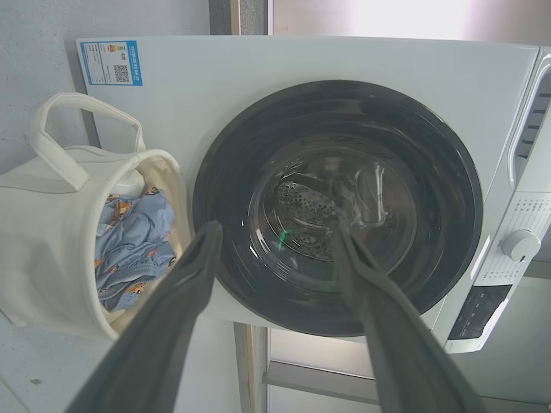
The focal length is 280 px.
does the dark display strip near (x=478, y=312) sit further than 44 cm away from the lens yes
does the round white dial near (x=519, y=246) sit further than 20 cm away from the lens yes
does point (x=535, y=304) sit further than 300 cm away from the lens no
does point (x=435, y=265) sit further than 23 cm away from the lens yes
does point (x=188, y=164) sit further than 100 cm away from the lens no
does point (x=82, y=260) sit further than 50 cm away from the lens no
